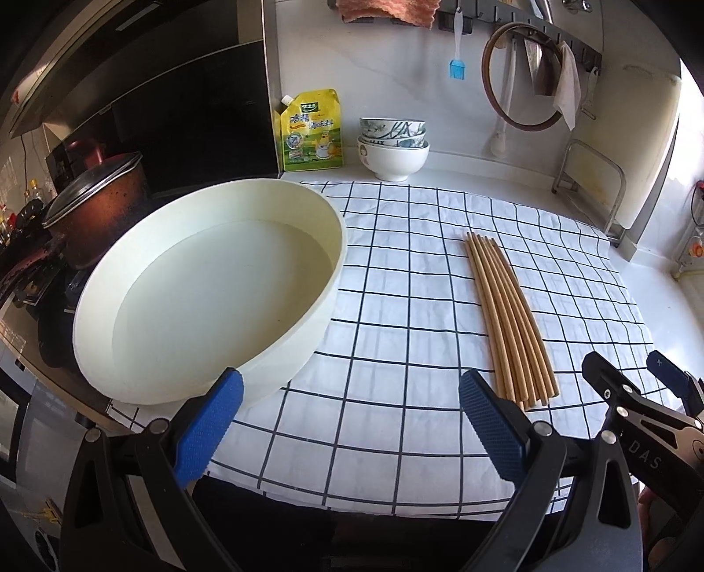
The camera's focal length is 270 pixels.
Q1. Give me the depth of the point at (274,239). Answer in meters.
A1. ~0.303 m

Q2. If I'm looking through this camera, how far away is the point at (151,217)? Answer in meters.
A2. ~0.266 m

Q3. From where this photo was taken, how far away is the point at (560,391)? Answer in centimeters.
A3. ~19.0 cm

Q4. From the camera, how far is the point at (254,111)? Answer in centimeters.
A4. ~39.2 cm

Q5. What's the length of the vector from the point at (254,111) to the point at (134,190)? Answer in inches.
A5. ~10.5 in

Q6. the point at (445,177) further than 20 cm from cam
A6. yes

